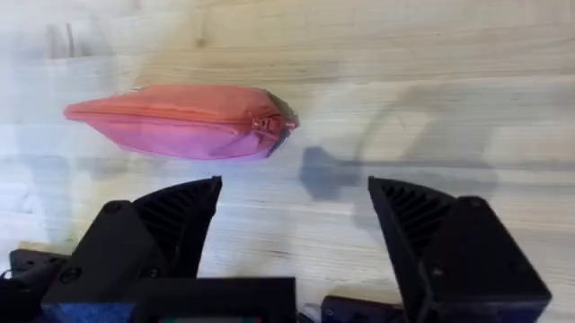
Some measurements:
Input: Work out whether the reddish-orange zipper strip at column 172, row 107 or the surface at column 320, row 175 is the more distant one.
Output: surface at column 320, row 175
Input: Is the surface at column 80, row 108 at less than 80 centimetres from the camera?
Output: yep
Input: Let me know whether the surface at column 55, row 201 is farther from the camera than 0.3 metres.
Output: yep
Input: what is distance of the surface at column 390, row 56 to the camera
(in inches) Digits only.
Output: 13.4
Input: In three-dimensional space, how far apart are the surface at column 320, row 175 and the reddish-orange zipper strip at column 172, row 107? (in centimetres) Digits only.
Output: 17.3
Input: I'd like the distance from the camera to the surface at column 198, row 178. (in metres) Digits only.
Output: 0.416
